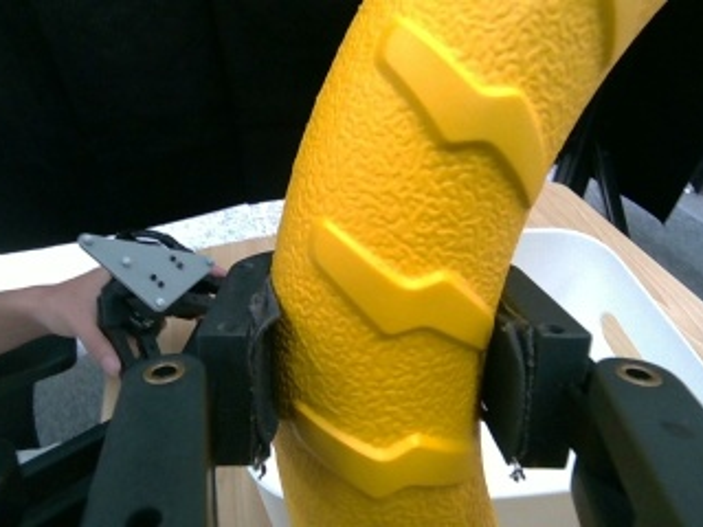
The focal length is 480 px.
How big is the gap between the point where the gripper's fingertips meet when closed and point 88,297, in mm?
348

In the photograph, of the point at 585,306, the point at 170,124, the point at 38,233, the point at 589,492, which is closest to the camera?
the point at 589,492

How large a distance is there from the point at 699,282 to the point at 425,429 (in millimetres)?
1613

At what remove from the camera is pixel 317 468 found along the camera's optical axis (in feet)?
0.272

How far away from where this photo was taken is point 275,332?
8.2 centimetres

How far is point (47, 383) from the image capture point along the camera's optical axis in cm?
126.7

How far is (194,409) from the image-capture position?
0.061 m

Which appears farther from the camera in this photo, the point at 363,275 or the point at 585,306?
the point at 585,306

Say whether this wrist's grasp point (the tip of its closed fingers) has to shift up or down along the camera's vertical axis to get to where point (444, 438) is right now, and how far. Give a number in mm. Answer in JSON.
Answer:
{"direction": "down", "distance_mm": 22}

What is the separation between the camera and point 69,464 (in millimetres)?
63

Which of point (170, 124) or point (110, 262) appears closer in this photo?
point (110, 262)

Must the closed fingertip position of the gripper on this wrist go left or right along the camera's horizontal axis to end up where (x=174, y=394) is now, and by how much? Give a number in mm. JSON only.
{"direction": "left", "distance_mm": 28}

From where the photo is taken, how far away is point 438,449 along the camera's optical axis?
78 mm

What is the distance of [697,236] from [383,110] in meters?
1.806

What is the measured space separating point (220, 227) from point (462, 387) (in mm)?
1464

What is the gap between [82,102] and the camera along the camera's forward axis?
109.7 cm

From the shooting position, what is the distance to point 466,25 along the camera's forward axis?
0.206 feet

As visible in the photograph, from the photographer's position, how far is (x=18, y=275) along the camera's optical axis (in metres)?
1.360

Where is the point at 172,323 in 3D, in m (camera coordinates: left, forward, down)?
(0.195, 0.512, 0.066)

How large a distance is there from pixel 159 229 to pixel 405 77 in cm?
150.7

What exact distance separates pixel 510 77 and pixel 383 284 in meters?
0.033

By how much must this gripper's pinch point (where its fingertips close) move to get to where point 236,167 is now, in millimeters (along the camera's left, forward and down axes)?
(334, 1238, -279)

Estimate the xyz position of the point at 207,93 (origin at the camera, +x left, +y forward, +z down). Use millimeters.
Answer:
(360, 1178, -426)

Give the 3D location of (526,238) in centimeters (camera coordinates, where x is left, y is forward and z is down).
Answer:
(-13.1, 36.4, -1.9)

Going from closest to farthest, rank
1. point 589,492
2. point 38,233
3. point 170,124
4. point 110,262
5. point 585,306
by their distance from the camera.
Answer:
point 589,492, point 110,262, point 585,306, point 170,124, point 38,233

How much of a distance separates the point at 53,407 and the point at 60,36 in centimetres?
90.7
